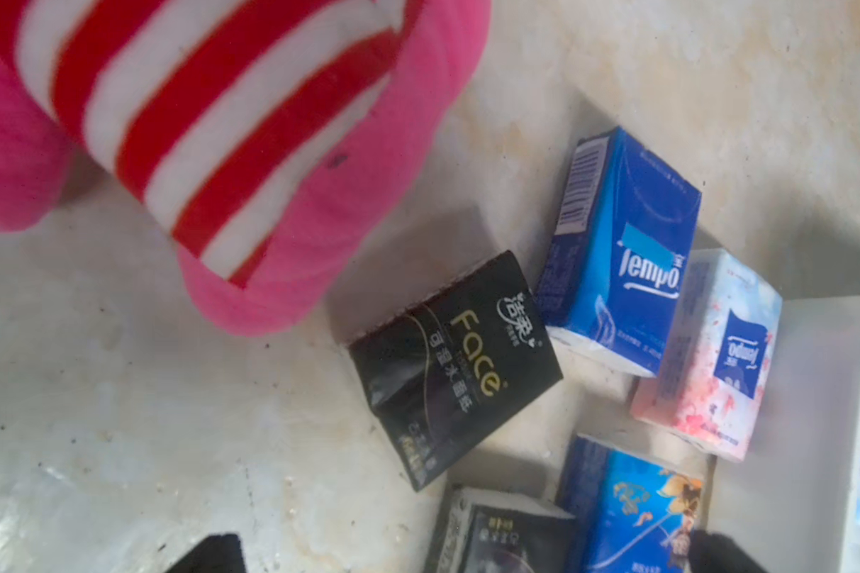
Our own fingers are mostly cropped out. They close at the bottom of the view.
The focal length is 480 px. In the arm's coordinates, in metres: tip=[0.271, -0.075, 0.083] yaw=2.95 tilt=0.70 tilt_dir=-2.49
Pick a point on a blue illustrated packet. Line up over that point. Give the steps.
Blue illustrated packet: at (630, 501)
Where the gripper would land: (370, 459)
Error right in the picture ≈ 0.087 m
Error up in the picture ≈ -0.020 m
Picture right, in the arm's axes = (cos(yaw), sin(yaw)) = (cos(2.95), sin(2.95)) = (-0.982, 0.190)
Picture up, in the arm's axes = (-sin(yaw), cos(yaw)) = (-0.190, -0.982)
Move = error right * picture right + error up * picture up = 0.087 * (-0.982, 0.190) + (-0.020) * (-0.190, -0.982) = (-0.082, 0.036) m
Goal = tip + move = (0.271, -0.075) + (-0.082, 0.036) = (0.189, -0.039) m
Distance to move = sqrt((-0.082)^2 + 0.036^2) = 0.090 m
Lined up already (within 0.02 m)? 0.090 >= 0.02, so no
